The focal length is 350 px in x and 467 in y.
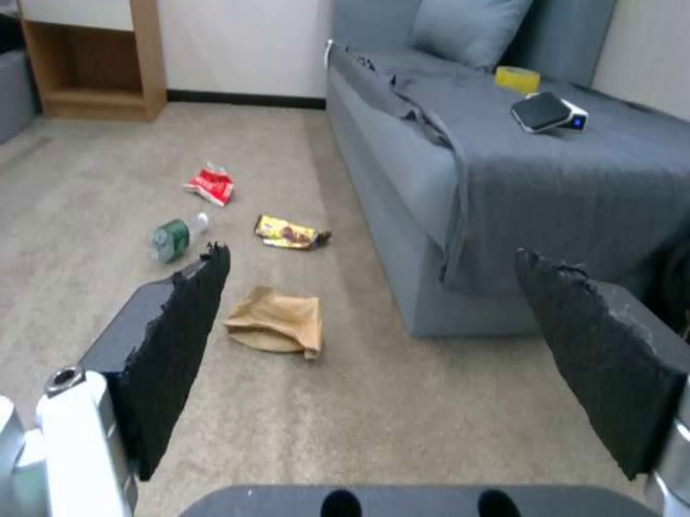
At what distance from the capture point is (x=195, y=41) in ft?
5.671

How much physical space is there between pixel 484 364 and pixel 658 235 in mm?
357

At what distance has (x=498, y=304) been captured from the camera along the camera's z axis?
69.6 centimetres

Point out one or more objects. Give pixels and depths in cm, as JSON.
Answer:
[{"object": "crumpled brown paper bag", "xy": [275, 322], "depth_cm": 64.8}, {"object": "red-and-white packet", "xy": [210, 184], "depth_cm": 109.8}, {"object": "green label", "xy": [175, 238], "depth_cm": 79.3}, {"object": "gold-brown snack wrapper", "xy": [290, 233], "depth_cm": 93.1}]

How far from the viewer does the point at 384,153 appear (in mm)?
781

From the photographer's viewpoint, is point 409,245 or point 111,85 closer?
point 409,245

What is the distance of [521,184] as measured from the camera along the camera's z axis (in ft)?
1.780

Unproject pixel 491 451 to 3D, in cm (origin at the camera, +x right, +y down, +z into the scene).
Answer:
(23.1, 23.0, 55.4)

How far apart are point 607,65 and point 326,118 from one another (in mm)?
1185

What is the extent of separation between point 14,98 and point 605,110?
193.0cm

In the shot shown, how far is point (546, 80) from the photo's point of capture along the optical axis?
114.1 cm

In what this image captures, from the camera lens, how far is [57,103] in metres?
1.434

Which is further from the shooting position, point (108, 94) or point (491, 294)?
point (108, 94)

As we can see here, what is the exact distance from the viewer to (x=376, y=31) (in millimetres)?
1705

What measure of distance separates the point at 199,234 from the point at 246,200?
0.214m

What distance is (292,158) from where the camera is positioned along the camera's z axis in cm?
138.3

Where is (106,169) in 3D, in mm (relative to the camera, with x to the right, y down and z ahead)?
(-799, -223, 1147)
